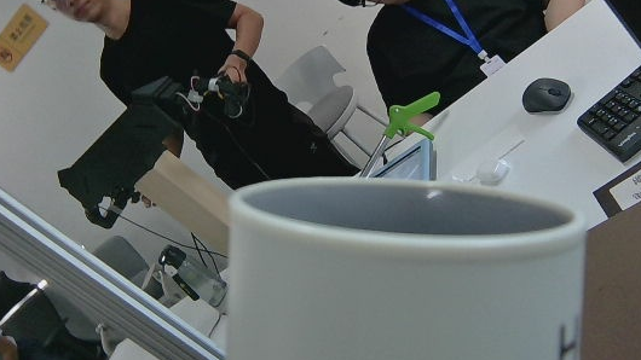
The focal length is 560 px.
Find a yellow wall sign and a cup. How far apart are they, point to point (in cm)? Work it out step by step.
Yellow wall sign: at (17, 38), depth ≈ 276.1 cm
Cup: at (403, 300), depth ≈ 10.4 cm
Difference in the image plane ≈ 163.5 cm
Depth difference = 276.1 - 10.4 = 265.7 cm
Straight-line distance = √(difference in the image plane² + depth difference²) = √(163.5² + 265.7²) = 312.0 cm
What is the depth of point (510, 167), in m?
0.99
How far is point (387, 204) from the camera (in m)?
0.17
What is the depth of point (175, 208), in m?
1.49
